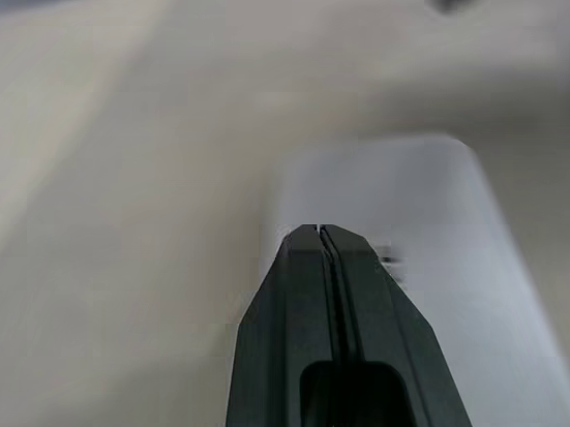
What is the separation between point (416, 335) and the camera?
6.3cm

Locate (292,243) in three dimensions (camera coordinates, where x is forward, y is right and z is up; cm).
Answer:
(7.7, 0.1, -0.6)

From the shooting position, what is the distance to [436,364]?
60 millimetres

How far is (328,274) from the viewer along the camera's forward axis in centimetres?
7.1

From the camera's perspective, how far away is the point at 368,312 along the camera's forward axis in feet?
0.208

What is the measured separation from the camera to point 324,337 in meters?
0.060

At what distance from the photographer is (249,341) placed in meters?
0.064

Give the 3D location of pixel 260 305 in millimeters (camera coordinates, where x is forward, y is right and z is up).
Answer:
(69, -4, -15)

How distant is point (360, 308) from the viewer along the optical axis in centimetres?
6.4

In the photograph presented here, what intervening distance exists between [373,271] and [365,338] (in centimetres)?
1.4

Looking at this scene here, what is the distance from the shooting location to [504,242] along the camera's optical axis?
13.0cm

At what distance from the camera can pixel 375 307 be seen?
0.064 m

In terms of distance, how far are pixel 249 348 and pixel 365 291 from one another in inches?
0.81

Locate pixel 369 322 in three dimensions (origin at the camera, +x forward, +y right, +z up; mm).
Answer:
(62, 13, -17)
